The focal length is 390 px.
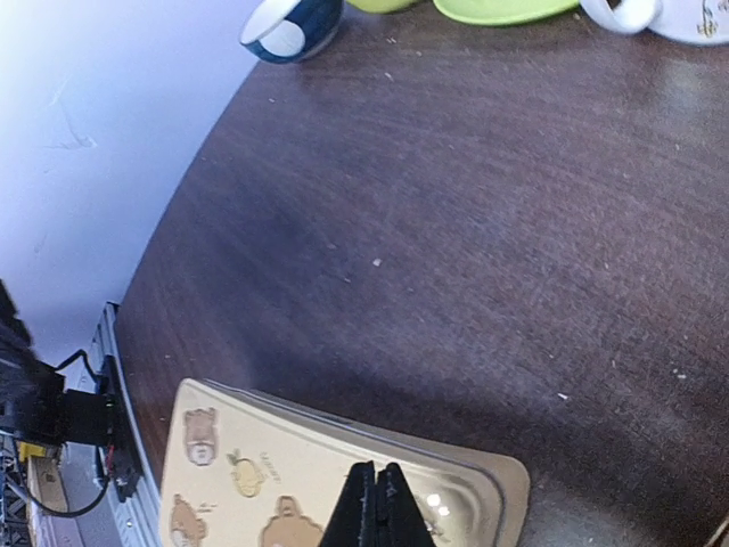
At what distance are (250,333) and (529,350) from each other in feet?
0.617

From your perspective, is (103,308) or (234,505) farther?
(103,308)

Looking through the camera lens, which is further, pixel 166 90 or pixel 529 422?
pixel 166 90

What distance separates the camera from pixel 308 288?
9.43 inches

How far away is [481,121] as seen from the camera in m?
0.201

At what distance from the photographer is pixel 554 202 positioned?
16.2cm

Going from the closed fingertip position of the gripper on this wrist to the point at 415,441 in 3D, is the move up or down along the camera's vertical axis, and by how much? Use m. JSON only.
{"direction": "down", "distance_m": 0.018}

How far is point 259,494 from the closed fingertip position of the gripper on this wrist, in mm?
83

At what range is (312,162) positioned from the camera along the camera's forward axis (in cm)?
28.2

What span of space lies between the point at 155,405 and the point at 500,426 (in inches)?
12.74

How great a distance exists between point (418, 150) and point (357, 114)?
7.6cm

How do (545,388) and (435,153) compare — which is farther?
(435,153)

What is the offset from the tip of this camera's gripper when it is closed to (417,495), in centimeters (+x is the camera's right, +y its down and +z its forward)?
(1.3, 1.4, 1.2)

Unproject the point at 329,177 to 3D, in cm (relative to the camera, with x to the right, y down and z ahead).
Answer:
(-2.8, -6.5, 26.3)

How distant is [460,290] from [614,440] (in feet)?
0.316

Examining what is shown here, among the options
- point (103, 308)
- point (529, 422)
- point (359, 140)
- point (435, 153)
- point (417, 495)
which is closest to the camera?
point (417, 495)

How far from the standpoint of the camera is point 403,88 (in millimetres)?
250

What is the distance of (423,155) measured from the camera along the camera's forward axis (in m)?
0.219

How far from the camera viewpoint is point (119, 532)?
30.5 centimetres

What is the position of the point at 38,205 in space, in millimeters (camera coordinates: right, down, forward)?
(-448, -88, 383)

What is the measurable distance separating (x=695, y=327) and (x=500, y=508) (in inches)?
3.89

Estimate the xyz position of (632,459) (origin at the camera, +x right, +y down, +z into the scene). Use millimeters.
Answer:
(98, 70, 109)

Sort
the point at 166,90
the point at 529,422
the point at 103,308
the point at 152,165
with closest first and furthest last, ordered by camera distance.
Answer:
the point at 529,422
the point at 166,90
the point at 152,165
the point at 103,308

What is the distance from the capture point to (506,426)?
0.144m

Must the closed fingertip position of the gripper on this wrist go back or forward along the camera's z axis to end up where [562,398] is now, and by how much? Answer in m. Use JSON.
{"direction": "forward", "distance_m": 0.042}

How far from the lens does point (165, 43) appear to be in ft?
1.333

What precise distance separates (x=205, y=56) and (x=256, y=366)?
443 mm
